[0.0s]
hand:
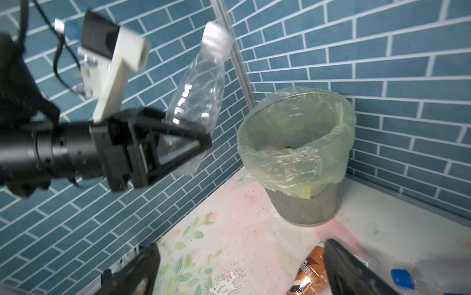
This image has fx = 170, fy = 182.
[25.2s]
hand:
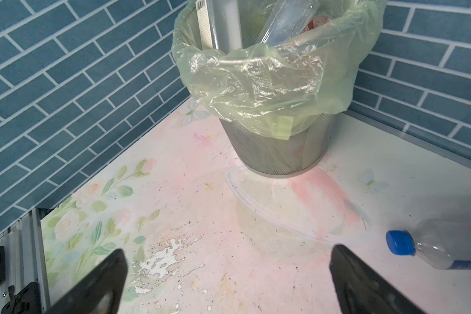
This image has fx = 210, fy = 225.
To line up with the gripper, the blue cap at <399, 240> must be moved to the left in this image.
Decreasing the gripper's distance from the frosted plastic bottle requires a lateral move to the right.
